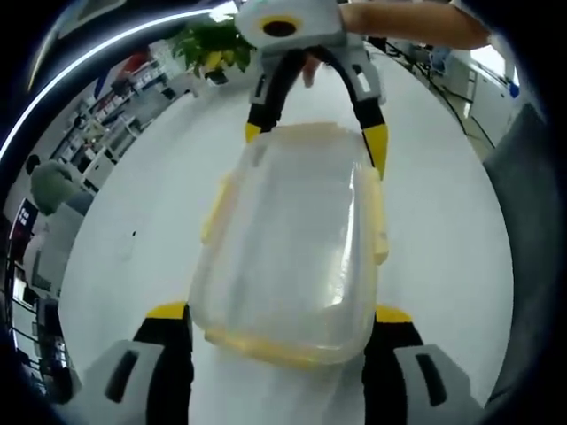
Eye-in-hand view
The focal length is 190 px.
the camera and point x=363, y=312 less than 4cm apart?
no

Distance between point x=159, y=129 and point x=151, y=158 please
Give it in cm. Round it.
27cm

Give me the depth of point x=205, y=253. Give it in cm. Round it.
11cm

